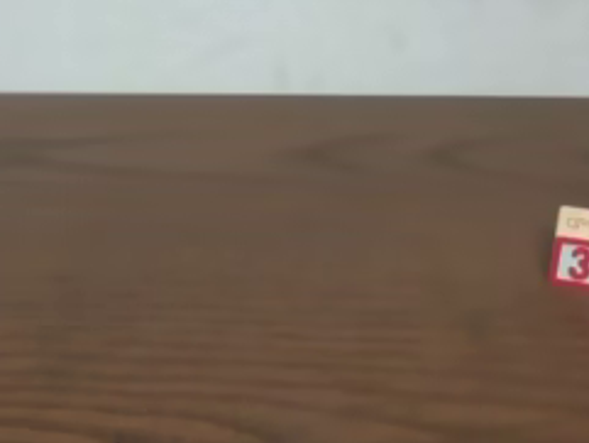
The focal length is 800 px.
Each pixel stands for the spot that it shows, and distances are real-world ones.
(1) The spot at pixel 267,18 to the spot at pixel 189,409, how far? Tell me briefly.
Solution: Straight line: 32.0 centimetres.
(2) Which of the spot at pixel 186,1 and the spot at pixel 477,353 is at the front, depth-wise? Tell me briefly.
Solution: the spot at pixel 477,353
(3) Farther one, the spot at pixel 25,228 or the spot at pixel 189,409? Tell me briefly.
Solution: The spot at pixel 25,228 is further away.
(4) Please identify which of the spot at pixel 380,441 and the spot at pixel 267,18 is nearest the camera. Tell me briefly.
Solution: The spot at pixel 380,441 is nearer the lens.
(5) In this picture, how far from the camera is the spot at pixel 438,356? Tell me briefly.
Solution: Approximately 35.7 centimetres.
